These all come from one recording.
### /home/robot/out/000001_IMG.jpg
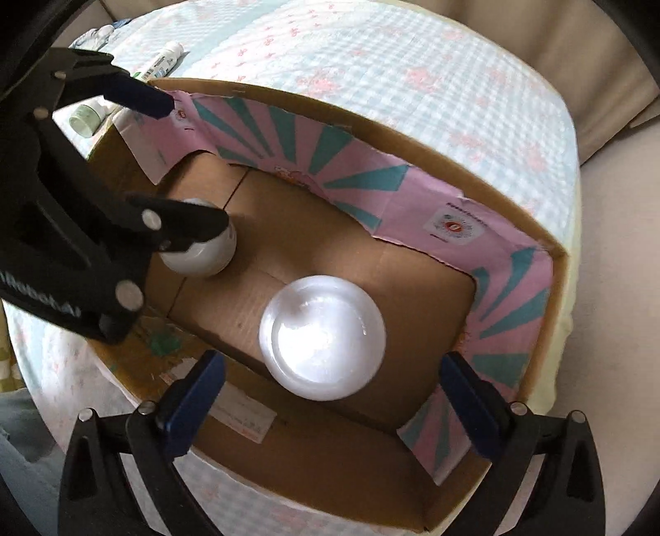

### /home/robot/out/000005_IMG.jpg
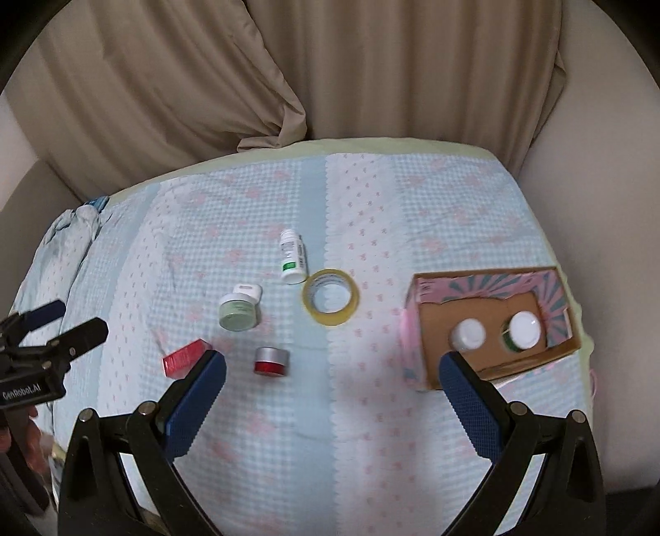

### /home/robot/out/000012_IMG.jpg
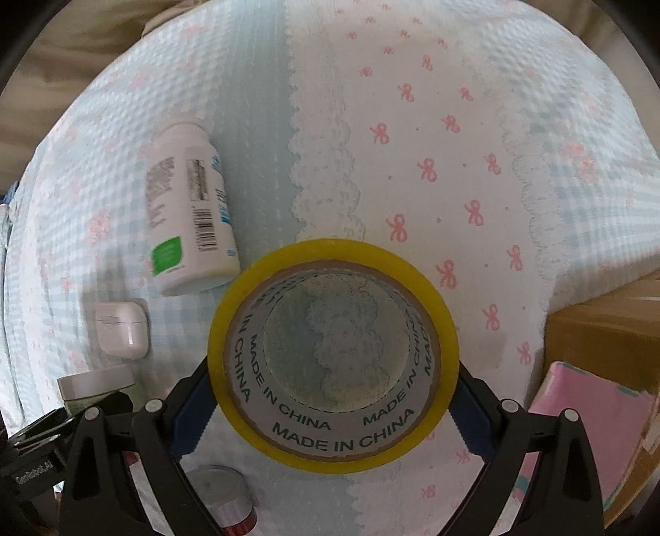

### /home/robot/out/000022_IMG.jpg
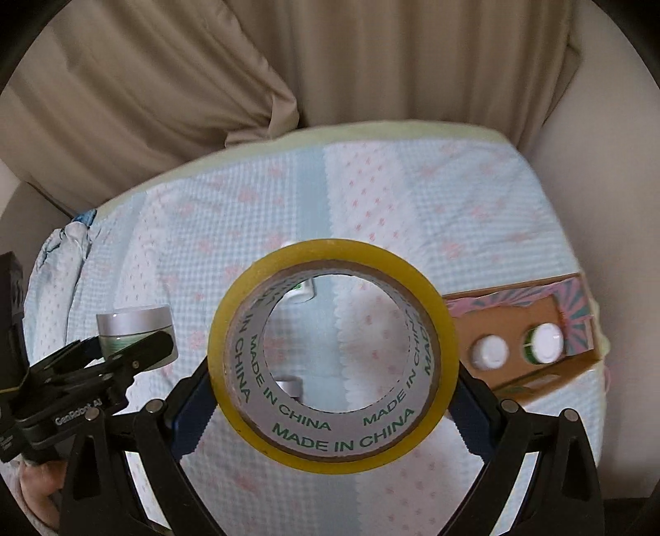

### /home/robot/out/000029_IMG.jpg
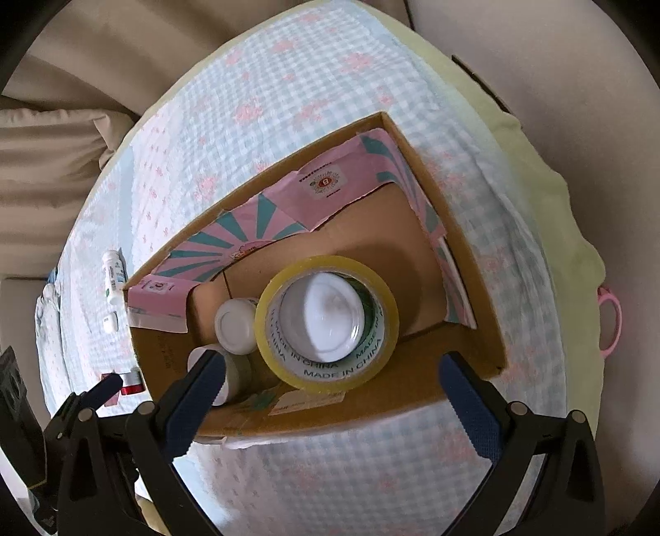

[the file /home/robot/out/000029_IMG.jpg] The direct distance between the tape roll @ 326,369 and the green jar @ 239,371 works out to 119 millimeters.
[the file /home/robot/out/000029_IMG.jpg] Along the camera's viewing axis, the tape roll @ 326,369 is 169 millimeters out.
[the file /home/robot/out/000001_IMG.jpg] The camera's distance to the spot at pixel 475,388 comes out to 76 millimeters.
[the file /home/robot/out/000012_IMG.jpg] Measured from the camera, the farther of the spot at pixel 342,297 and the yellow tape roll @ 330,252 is the spot at pixel 342,297.
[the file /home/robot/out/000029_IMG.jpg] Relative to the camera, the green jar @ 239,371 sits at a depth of 239 millimeters.
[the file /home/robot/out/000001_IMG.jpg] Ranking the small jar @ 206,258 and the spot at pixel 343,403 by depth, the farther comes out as the spot at pixel 343,403.
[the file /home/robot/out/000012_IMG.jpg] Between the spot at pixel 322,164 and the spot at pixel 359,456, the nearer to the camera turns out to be the spot at pixel 359,456.
